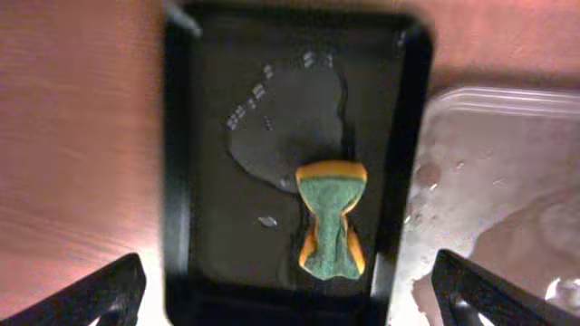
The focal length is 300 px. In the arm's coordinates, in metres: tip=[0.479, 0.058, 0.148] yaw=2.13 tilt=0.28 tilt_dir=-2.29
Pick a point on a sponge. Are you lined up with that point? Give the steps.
Sponge: at (331, 180)
Where the gripper would land: (304, 175)
Gap right in the picture ≈ 0.020 m
Gap up in the picture ≈ -0.002 m
Picture right, in the arm's axes = (cos(yaw), sin(yaw)) = (cos(2.13), sin(2.13)) = (-0.531, 0.848)
Picture up, in the arm's axes = (-sin(yaw), cos(yaw)) = (-0.848, -0.531)
Move = gap right × picture right + gap up × picture up = 0.020 × (-0.531, 0.848) + (-0.002) × (-0.848, -0.531) = (-0.009, 0.018) m
Target = tip + move = (0.479, 0.058) + (-0.009, 0.018) = (0.470, 0.076) m
Distance to move = √((-0.009)² + 0.018²) = 0.02012 m
Lined up (within 0.02 m)? 0.02012 ≥ 0.02, so no
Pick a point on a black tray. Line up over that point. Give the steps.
Black tray: at (236, 280)
Where the gripper would land: (304, 175)
Gap right in the picture ≈ -0.062 m
Gap up in the picture ≈ -0.110 m
Picture right, in the arm's axes = (cos(yaw), sin(yaw)) = (cos(2.13), sin(2.13)) = (-0.531, 0.848)
Picture up, in the arm's axes = (-sin(yaw), cos(yaw)) = (-0.848, -0.531)
Move = gap right × picture right + gap up × picture up = -0.062 × (-0.531, 0.848) + (-0.110) × (-0.848, -0.531) = (0.126, 0.006) m
Target = tip + move = (0.479, 0.058) + (0.126, 0.006) = (0.605, 0.064) m
Distance to move = √(0.126² + 0.006²) = 0.126 m
Lined up already (within 0.02 m)? 0.126 ≥ 0.02, so no
